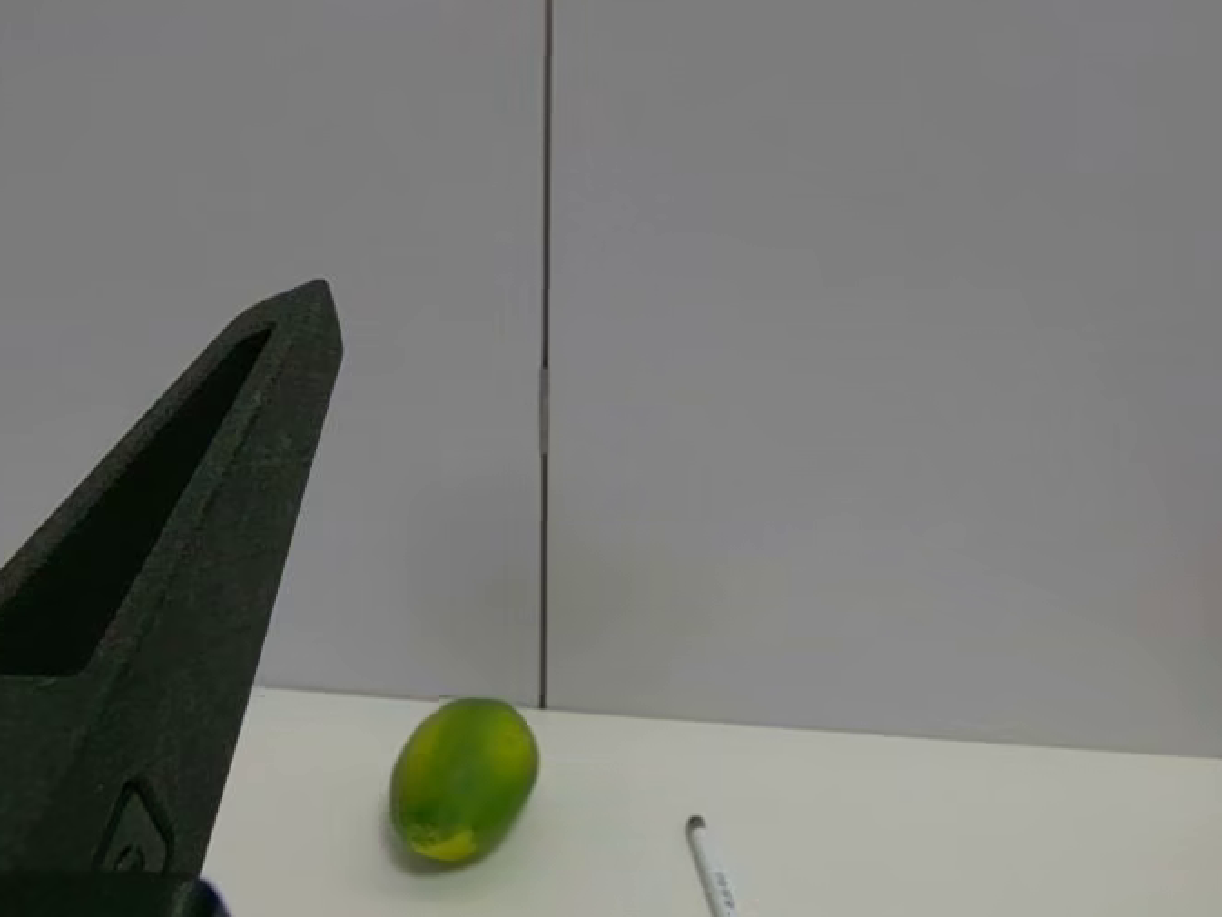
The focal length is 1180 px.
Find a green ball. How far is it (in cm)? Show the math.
Pixel: (463, 778)
Edges: (414, 859), (507, 704)
Apparent size = √((507 − 414)² + (859 − 704)²) = 181 px
Real size ≈ 7.9 cm
Distance from the camera = focal length × real size ÷ apparent size = 1180 × 7.9 ÷ 181 = 51.5 cm
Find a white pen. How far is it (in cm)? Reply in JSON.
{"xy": [725, 907], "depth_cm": 53.4}
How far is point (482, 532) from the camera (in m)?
0.62
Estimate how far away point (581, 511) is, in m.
0.61
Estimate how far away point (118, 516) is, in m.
0.09
